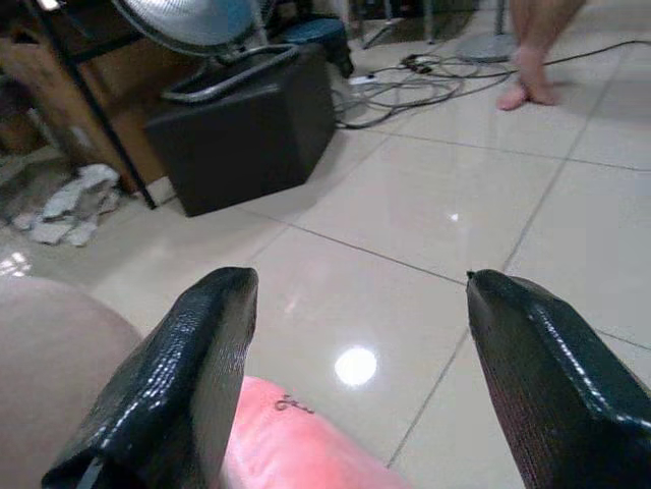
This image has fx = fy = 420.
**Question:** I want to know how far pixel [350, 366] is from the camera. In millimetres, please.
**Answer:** 764

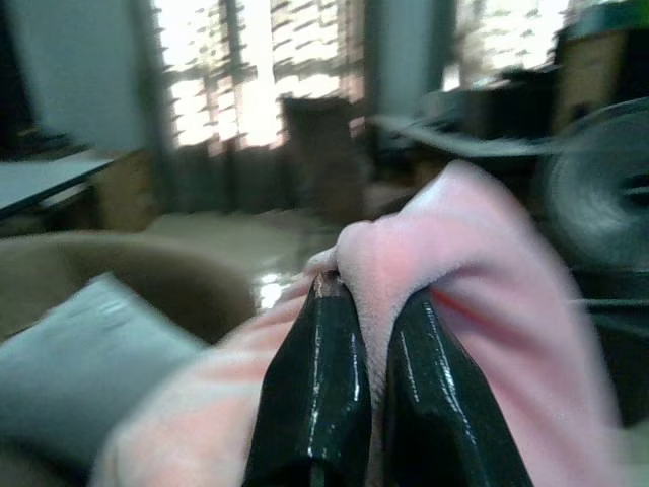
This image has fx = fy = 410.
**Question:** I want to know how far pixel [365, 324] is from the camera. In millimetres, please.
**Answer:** 70

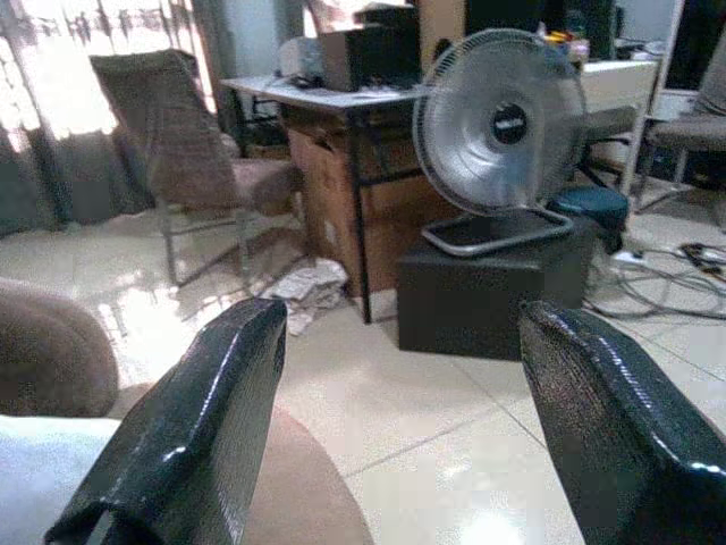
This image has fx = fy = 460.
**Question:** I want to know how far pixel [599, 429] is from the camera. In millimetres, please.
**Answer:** 70

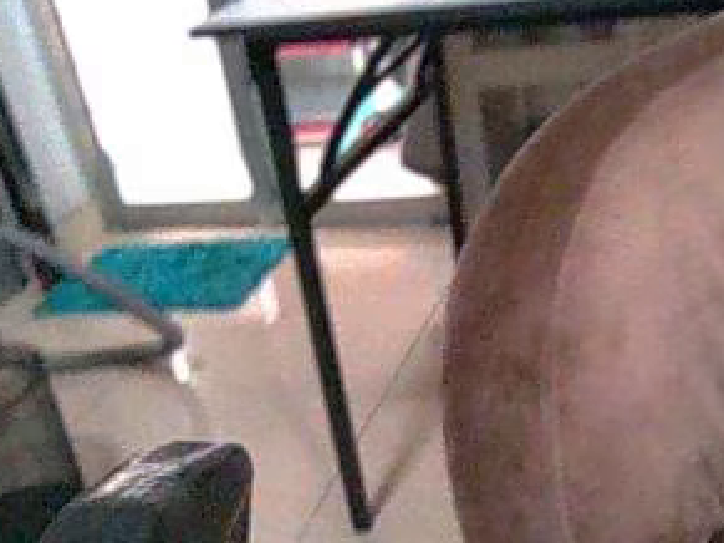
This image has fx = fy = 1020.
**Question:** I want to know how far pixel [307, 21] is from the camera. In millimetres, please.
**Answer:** 1071

